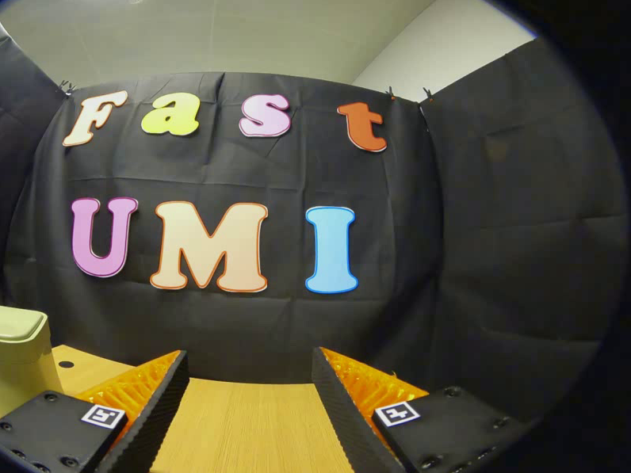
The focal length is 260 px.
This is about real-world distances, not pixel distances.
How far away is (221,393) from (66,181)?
98.4 cm

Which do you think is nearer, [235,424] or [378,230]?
[235,424]

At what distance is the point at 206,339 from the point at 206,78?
3.775ft

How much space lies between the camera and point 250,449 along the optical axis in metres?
0.328

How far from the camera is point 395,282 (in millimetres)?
787

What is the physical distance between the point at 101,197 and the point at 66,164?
0.286 metres

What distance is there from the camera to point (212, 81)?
0.862 metres

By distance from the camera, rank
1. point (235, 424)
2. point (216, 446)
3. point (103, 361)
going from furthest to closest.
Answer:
point (103, 361), point (235, 424), point (216, 446)

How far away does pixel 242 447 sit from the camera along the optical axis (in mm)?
332

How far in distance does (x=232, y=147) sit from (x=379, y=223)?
55.4 cm

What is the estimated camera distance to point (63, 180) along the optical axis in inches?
23.61

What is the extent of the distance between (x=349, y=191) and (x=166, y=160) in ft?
2.024

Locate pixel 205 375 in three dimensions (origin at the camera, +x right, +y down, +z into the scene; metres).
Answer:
(-0.299, 0.468, 0.615)

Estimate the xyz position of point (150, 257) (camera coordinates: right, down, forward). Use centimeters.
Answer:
(-47.6, 6.5, 64.9)

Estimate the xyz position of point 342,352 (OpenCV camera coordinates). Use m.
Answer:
(0.101, 0.384, 0.715)

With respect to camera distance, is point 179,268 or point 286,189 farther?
point 286,189

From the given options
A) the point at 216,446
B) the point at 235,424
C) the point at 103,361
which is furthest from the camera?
the point at 103,361

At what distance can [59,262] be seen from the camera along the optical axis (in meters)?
0.541

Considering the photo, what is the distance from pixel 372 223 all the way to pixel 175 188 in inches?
24.74

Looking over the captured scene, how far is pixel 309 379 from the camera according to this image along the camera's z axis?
0.684 m

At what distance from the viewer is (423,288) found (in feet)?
2.729

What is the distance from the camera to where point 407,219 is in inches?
33.88
